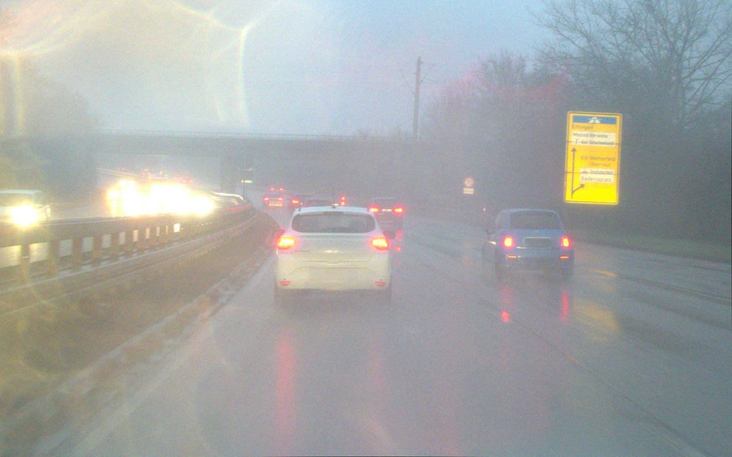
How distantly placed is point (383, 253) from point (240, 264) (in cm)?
198

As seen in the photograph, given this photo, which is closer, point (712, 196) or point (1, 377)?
point (1, 377)

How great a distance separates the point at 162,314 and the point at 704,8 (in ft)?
154

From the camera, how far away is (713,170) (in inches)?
2326

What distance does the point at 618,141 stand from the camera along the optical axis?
2370 inches

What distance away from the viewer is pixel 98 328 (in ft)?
48.0

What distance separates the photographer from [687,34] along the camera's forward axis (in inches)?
2328

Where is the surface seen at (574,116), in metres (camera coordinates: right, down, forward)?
(9.74, -4.92, 60.27)

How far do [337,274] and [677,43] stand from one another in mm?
44719

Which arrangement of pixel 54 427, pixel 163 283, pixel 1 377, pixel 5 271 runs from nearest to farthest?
pixel 54 427 → pixel 1 377 → pixel 5 271 → pixel 163 283

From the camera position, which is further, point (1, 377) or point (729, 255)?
point (729, 255)

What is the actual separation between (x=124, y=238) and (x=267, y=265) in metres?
2.32

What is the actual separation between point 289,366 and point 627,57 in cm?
4509

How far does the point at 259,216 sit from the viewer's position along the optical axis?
17841 millimetres

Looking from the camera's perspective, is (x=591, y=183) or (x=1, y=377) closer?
(x=1, y=377)

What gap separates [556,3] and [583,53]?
2610mm

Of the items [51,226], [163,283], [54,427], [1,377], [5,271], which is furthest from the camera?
[51,226]

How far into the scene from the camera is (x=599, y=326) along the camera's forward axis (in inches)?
2371

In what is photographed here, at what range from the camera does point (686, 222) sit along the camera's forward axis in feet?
195

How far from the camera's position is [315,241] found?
17925 millimetres

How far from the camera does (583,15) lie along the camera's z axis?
59.7m

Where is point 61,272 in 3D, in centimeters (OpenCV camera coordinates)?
(-342, 55, 1481)

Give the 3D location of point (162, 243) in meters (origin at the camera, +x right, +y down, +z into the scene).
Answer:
(-3.51, 0.35, 22.87)
